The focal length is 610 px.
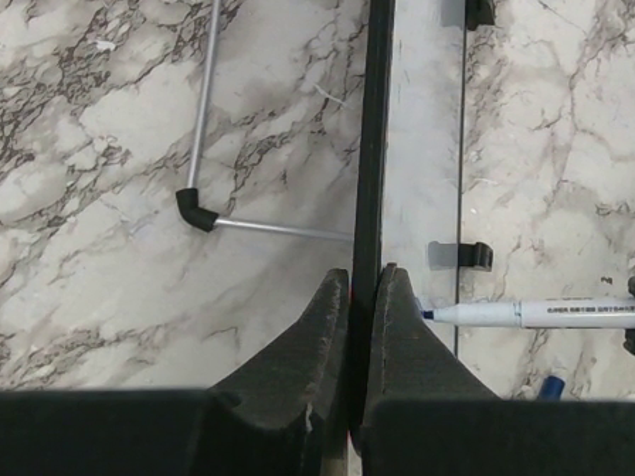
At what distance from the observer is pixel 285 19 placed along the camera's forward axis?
352 millimetres

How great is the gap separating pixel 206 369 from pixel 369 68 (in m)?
0.211

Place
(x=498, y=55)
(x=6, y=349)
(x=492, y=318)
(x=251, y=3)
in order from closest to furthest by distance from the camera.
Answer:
(x=492, y=318)
(x=6, y=349)
(x=251, y=3)
(x=498, y=55)

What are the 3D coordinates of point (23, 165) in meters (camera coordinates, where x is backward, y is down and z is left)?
(-0.305, -0.035, 0.137)

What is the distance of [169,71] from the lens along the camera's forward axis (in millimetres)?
330

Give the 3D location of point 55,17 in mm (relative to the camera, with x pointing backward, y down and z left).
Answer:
(-319, -111, 130)

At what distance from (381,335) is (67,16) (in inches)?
11.39

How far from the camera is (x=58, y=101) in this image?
31.3 centimetres

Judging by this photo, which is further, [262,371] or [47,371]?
[47,371]

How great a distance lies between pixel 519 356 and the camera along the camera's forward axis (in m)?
0.359

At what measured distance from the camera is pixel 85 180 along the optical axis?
31.1 cm

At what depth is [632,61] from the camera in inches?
16.59

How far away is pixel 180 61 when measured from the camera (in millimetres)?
332

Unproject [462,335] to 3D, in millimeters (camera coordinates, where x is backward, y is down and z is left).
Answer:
(-352, 56, -85)

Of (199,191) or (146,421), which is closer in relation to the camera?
(146,421)

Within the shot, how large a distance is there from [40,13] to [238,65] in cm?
9.8

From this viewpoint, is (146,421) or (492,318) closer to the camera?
(146,421)

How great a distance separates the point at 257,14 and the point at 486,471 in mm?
348

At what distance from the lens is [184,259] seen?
318 millimetres

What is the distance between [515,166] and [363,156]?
27.1 centimetres

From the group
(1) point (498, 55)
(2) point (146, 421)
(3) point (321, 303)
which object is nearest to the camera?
(2) point (146, 421)

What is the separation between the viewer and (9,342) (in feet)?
0.962

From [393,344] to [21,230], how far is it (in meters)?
0.253
